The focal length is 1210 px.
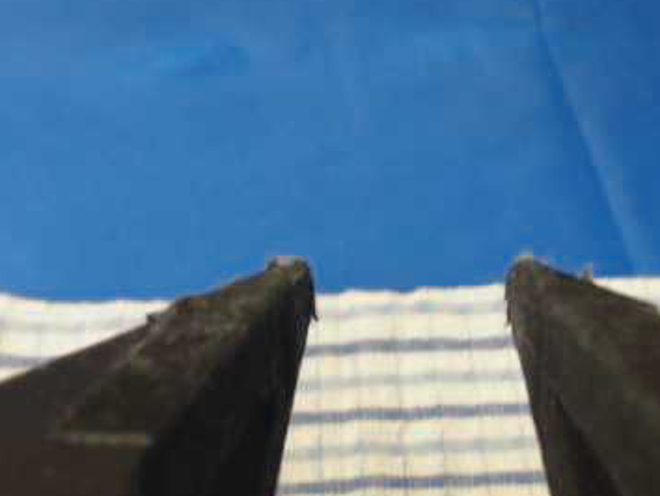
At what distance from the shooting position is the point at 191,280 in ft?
1.443

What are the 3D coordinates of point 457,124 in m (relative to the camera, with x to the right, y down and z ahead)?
(0.053, -0.051, 0.497)

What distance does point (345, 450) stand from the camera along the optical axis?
0.393 metres

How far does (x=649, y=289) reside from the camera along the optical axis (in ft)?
1.436

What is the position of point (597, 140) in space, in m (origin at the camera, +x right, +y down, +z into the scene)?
(0.110, -0.044, 0.492)

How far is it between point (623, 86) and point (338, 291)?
0.168 m

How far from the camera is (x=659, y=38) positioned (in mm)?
536

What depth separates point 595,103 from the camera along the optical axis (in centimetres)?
50.7

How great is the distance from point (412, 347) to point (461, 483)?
55mm

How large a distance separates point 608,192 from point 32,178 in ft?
0.735

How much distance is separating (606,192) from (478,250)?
6.2 cm

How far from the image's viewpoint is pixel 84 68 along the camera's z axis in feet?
1.693

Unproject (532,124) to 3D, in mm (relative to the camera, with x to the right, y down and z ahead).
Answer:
(84, -51, 498)

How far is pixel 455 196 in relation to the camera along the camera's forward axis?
0.469 metres

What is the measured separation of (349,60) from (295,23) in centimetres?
3.4

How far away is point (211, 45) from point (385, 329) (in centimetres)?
16.8

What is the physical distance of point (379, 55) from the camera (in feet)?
1.721

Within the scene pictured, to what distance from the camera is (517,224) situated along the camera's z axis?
0.460 metres
